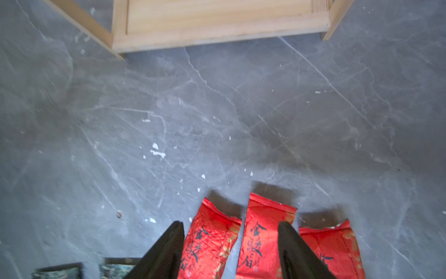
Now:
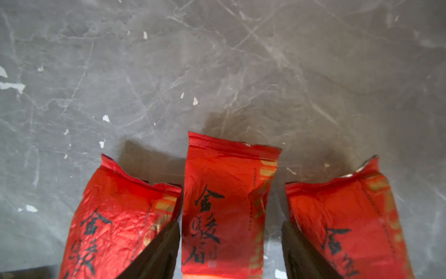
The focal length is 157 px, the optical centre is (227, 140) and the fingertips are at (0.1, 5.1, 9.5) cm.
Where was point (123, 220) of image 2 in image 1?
[214, 234]
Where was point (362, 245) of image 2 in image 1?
[339, 267]
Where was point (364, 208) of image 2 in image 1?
[341, 247]
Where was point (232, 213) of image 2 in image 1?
[270, 239]
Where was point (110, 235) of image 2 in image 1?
[207, 241]
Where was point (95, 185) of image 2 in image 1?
[201, 213]
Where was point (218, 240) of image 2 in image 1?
[261, 254]
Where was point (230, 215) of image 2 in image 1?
[269, 240]
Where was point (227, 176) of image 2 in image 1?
[268, 218]
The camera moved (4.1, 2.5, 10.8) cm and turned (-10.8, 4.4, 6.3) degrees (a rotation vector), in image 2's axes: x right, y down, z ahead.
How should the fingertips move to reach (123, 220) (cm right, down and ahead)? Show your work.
In image 1: (214, 234)
Lens distortion: small
With the camera's turn undone = (214, 234) rotated by (10.8, -4.4, -6.3) degrees = (211, 199)
Disparity in x = 211 - 123 = 88 px
Pixels from centre = 211 - 227 = -16 px
Depth = (focal length * move right - pixels from centre * move ahead) / disparity = (157 * 4.1 - (-16) * 10.8) / 88 = (643.7 - (-172.8)) / 88 = 816.5 / 88 = 9.3 cm
Right of the camera ≈ -6.2 cm
Down from the camera ≈ 4.4 cm
From the fingertips = (right, down, depth) - fingertips = (-6.2, 4.4, 9.3) - (0.1, 5.1, 9.5) = (-6.3, -0.7, -0.2) cm
Between the fingers? no
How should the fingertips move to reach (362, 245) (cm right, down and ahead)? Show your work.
In image 1: (339, 267)
Lens distortion: small
With the camera's turn undone = (339, 267) rotated by (10.8, -4.4, -6.3) degrees = (320, 210)
Disparity in x = 320 - 362 = -42 px
Pixels from centre = 320 - 227 = 93 px
Depth = (focal length * move right - pixels from centre * move ahead) / disparity = (157 * 4.1 - 93 * 10.8) / (-42) = (643.7 - 1004.4) / (-42) = -360.7 / (-42) = 8.6 cm
Right of the camera ≈ 7.4 cm
Down from the camera ≈ 5.4 cm
From the fingertips = (right, down, depth) - fingertips = (7.4, 5.4, 8.6) - (0.1, 5.1, 9.5) = (7.3, 0.3, -0.9) cm
Between the fingers? no
